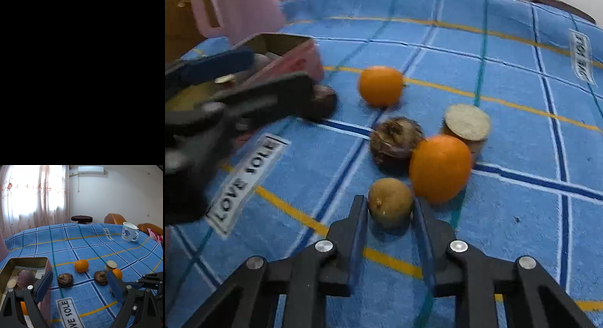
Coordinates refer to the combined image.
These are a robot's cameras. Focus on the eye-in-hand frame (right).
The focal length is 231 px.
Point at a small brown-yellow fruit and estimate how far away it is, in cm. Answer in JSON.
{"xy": [390, 202], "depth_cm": 11.0}
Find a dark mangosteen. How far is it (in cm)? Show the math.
Pixel: (396, 143)
Opposite edges: (380, 166), (407, 117)
Size in the image = √((407 − 380)² + (166 − 117)²) = 56 px
Actual size ≈ 3.7 cm
Depth = focal length × actual size ÷ size in the image = 231 × 3.7 ÷ 56 = 15.3 cm
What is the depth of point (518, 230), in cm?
11.3
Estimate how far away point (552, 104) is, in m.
0.182
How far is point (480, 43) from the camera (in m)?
0.269
